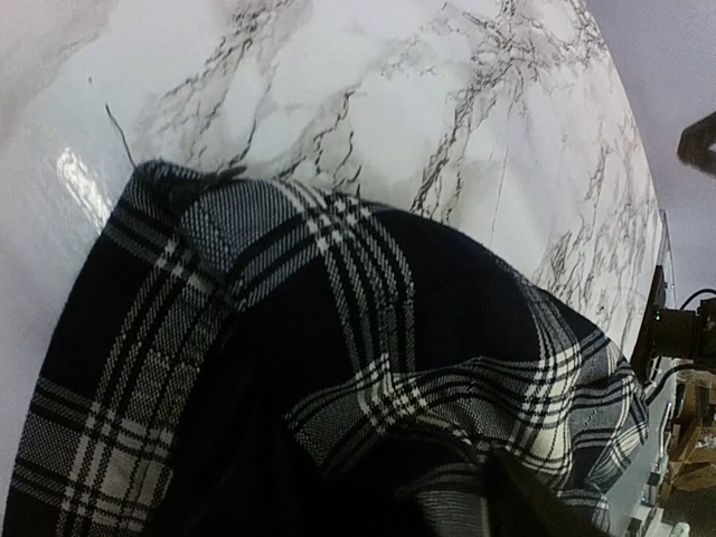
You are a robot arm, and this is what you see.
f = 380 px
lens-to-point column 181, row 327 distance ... 96 mm
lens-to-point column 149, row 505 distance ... 64 mm
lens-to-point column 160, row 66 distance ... 91 mm
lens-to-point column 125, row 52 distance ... 84 mm
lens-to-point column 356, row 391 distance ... 101 mm
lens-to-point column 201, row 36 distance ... 97 mm
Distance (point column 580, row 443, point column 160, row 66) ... 231 mm
